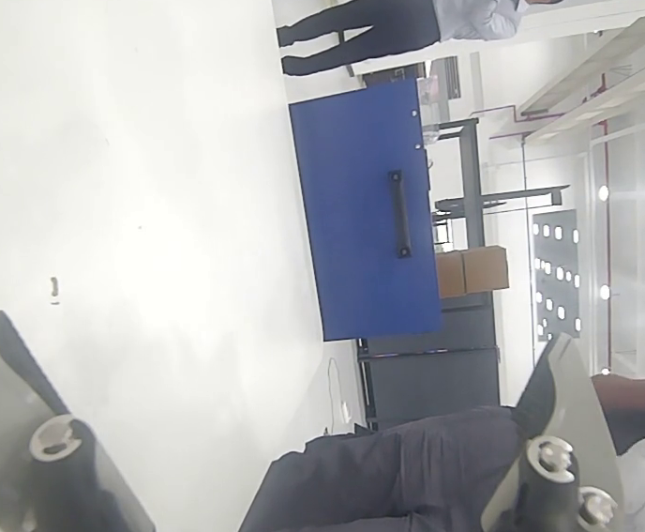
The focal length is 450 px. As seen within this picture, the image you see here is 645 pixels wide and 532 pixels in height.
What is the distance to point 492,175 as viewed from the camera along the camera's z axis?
22.973 ft

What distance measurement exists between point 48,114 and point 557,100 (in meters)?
7.969

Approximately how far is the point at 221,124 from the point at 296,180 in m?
0.262

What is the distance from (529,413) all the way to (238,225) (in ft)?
1.130

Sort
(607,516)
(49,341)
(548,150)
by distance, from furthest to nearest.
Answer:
(548,150) > (49,341) > (607,516)

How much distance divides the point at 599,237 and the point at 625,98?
1.823 meters

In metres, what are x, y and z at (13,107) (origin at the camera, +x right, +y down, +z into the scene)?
(-0.125, -0.064, 0.182)

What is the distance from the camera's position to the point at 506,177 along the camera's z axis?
22.766 feet

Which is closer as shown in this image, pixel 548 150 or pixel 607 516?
pixel 607 516

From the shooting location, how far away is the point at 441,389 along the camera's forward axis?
4.089 meters

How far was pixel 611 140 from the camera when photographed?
636.7 cm

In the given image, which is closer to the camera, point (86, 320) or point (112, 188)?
point (86, 320)

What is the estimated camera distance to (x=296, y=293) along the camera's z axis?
0.580 metres

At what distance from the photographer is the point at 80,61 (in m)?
0.228

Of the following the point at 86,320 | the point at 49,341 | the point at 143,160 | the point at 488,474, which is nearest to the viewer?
the point at 49,341

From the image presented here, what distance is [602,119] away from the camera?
6552 mm

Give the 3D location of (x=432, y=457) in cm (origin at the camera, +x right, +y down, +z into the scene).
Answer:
(23.8, 40.9, 92.9)

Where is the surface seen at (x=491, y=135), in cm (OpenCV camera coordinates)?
(261.6, -200.4, 719.5)

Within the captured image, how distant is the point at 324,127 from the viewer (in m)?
0.709

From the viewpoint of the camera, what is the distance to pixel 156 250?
26.9 cm

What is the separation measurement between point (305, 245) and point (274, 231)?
143 millimetres

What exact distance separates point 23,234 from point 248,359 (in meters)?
0.239

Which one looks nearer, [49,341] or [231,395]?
[49,341]
